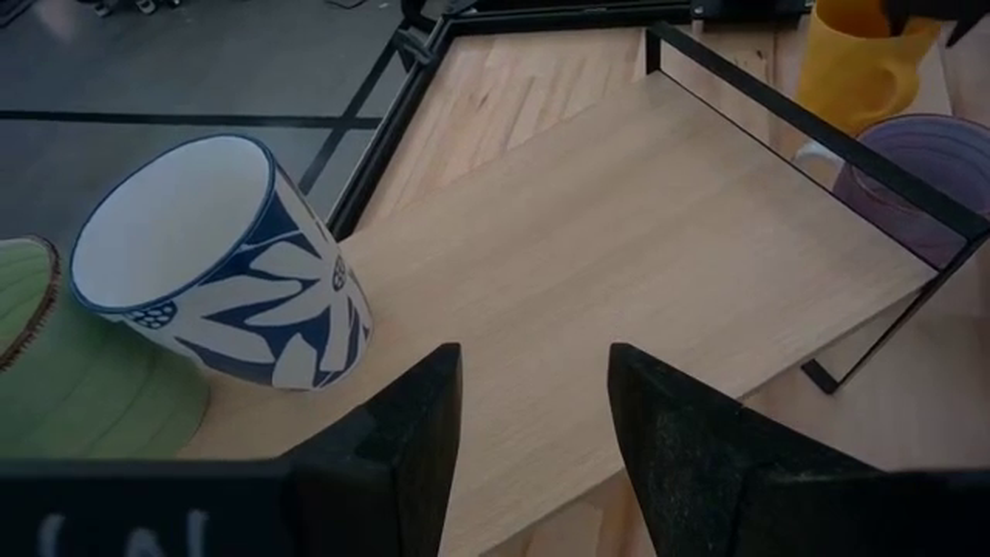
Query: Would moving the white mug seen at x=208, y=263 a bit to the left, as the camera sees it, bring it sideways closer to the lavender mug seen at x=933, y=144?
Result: no
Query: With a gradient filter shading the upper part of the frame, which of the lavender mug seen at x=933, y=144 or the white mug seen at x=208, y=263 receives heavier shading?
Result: the lavender mug
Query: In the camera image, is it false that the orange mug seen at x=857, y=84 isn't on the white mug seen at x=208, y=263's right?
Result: yes
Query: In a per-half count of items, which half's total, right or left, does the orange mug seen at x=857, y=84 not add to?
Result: left
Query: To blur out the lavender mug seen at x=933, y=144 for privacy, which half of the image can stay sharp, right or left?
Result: left
